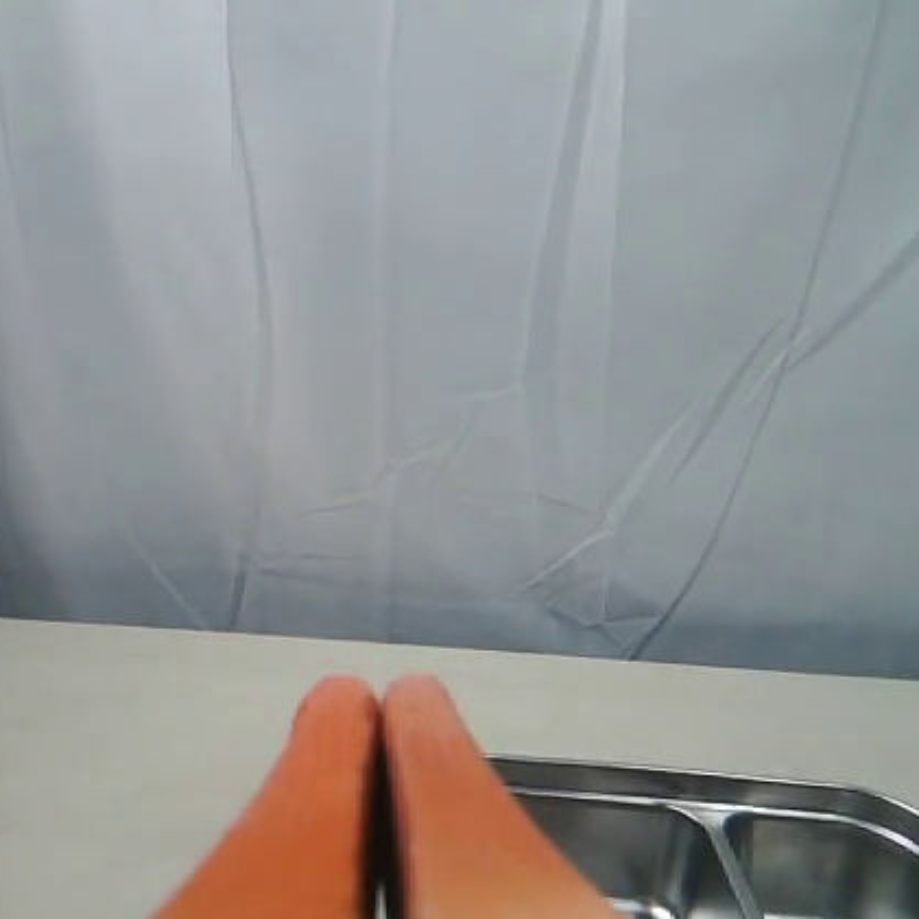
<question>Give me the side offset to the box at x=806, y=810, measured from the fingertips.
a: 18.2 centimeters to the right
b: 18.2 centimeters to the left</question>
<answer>a: 18.2 centimeters to the right</answer>
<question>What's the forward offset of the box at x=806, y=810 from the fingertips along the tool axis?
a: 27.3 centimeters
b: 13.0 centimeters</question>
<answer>a: 27.3 centimeters</answer>
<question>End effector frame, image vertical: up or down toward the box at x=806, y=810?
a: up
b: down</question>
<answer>b: down</answer>
